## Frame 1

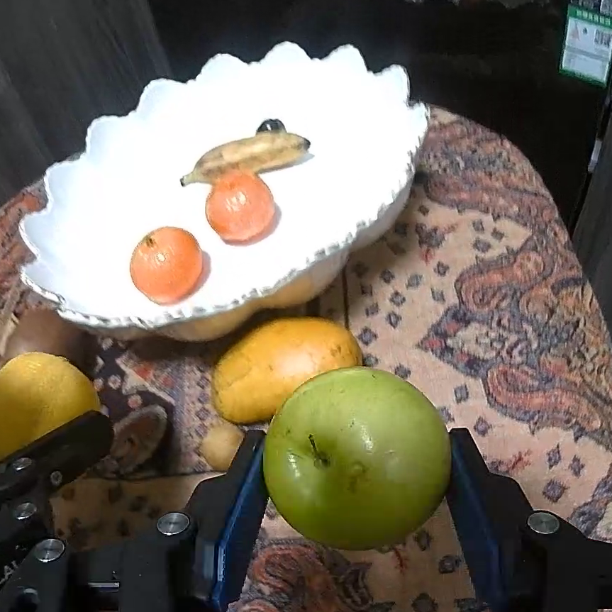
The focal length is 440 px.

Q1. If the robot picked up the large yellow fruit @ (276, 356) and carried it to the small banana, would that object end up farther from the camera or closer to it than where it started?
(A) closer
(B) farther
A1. B

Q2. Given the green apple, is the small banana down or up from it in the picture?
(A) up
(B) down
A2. A

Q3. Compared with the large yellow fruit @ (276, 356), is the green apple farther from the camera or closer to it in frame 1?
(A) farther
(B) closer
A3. B

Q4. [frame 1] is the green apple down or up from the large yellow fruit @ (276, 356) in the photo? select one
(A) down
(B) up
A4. A

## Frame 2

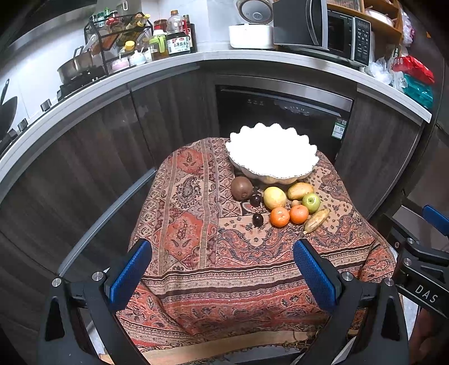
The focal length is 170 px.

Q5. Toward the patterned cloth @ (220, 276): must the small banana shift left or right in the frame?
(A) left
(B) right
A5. A

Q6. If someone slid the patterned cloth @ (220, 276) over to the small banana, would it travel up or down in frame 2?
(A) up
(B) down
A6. A

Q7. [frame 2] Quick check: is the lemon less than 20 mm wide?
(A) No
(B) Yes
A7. A

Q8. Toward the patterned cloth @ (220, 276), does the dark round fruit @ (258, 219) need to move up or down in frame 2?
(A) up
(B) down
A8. B

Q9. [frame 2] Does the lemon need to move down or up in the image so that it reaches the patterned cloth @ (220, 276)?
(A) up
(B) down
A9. B

